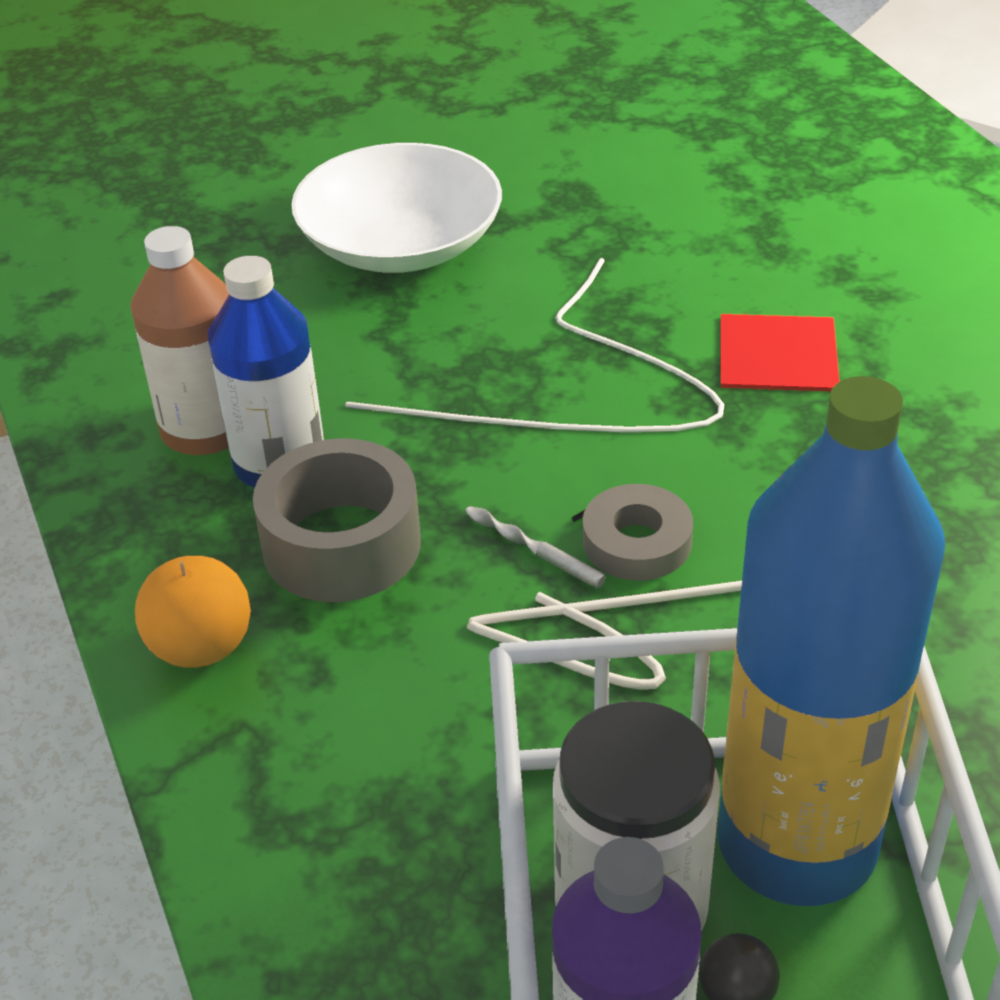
- When you look at this picture and think about how far things are from the camera, which would you say is nearer, the bowl near (397, 206) or the jar near (637, 793)?
Options: the jar | the bowl
- the jar
- How far back from the lens is the tile near (778, 352)?
Options: 0.55 meters | 2.61 meters | 5.71 meters | 1.20 meters
- 1.20 meters
- Looking at this photo, what's the depth of point (421, 367)?
Options: 1.20 meters | 0.82 meters | 2.61 meters | 1.77 meters
- 1.20 meters
- At what distance from the camera does point (363, 456) appear?
Options: 1.06 meters | 0.66 meters
- 1.06 meters
- Which of point (923, 78) or point (776, 79) is the shorter distance from the camera?
Options: point (923, 78) | point (776, 79)
- point (776, 79)
- Is point (338, 503) at a shallower depth than point (307, 206)?
Options: Yes | No
- Yes
